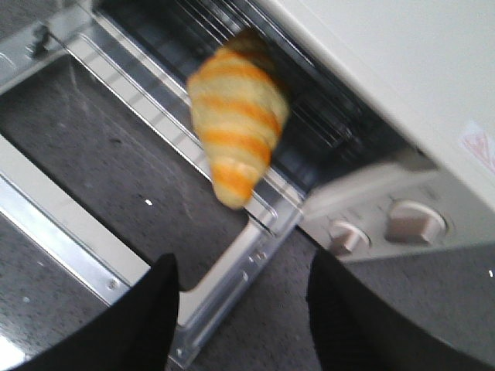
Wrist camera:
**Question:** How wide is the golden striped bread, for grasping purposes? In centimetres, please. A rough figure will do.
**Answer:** 7cm

